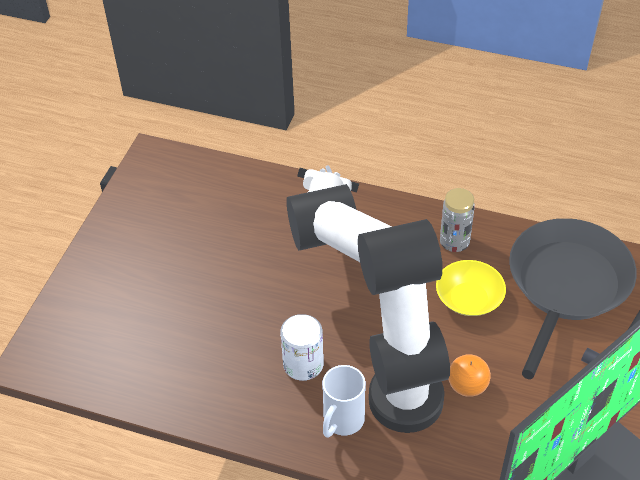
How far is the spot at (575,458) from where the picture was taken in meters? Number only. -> 1.7
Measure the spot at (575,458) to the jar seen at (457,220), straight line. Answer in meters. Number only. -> 0.5
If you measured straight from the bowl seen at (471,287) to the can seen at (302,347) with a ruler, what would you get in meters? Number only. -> 0.4
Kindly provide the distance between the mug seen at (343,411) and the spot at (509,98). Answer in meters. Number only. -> 2.1
